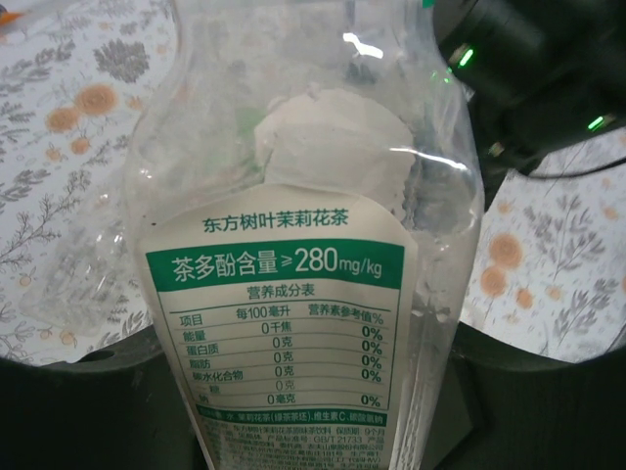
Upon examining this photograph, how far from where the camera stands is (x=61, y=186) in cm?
38.5

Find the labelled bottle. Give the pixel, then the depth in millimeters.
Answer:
(294, 264), 61 millimeters

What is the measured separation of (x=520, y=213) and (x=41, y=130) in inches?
21.25

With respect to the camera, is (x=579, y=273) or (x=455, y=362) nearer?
(x=455, y=362)

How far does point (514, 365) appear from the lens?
6.4 centimetres

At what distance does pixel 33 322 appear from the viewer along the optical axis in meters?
0.344

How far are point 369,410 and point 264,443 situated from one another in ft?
0.072

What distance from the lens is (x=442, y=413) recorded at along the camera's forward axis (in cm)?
7.7

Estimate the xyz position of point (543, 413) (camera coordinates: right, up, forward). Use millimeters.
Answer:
(29, -22, 48)

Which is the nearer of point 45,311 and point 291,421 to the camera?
point 291,421

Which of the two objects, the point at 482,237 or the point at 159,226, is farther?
the point at 482,237

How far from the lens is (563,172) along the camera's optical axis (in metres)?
0.473

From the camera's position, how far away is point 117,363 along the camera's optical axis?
0.224 ft

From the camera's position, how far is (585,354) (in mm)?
405

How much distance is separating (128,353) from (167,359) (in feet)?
0.033

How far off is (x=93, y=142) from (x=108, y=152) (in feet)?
0.065

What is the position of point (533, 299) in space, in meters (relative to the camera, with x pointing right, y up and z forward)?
(0.246, -0.069, 0.417)

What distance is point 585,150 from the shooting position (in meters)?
0.490
